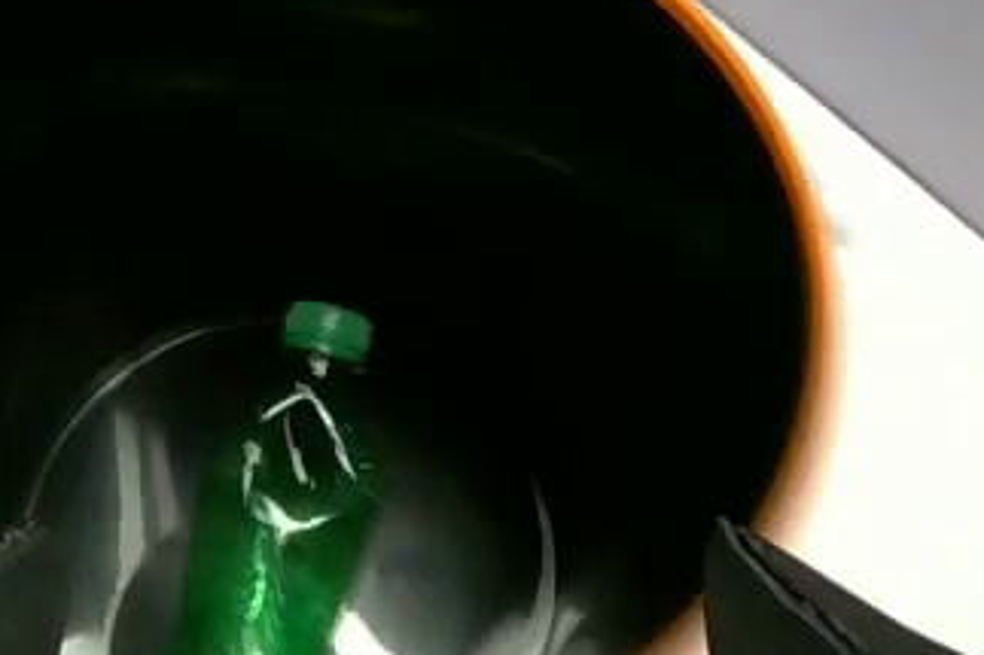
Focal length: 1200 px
### Of the two upright gridlines in a rule-of-thirds overlay, which one, left or right, is more distant from the green bottle seen at x=260, y=568?
Right.

### Which side, right or left, should the arm veer to deliberately nudge the green bottle seen at x=260, y=568?
Left.

